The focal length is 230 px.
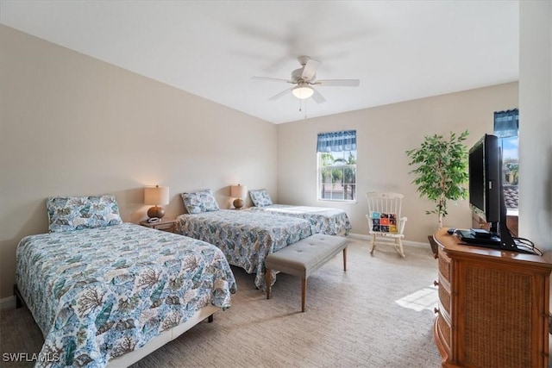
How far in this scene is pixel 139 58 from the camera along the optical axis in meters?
2.87

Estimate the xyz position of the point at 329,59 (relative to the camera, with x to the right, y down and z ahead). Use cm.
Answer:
(65, -151, 279)

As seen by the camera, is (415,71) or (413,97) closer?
(415,71)

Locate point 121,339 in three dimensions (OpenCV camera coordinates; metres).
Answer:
(-0.89, 0.90, 1.32)

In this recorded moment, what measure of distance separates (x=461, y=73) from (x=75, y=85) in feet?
16.1

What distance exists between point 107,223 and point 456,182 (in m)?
4.65

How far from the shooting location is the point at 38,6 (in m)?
2.06

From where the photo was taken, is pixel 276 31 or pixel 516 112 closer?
pixel 276 31

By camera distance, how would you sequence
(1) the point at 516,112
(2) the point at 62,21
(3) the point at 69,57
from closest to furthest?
1. (2) the point at 62,21
2. (3) the point at 69,57
3. (1) the point at 516,112

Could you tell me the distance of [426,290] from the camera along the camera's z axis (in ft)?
8.36

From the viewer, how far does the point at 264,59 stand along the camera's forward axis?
9.26ft

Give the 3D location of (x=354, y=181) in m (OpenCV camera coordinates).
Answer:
(1.65, -0.05, 4.80)

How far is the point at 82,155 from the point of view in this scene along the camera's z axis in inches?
109

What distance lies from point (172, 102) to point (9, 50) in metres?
1.73

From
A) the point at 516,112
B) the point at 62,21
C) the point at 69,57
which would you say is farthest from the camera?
the point at 516,112

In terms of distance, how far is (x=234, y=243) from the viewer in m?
2.84

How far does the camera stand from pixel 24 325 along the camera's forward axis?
1963 millimetres

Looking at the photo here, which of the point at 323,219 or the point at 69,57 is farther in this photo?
the point at 323,219

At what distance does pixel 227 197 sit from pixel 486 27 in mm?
4249

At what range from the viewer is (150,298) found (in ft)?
4.82

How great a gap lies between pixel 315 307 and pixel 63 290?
75.8 inches

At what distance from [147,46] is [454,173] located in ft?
14.3

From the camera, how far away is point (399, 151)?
4230mm
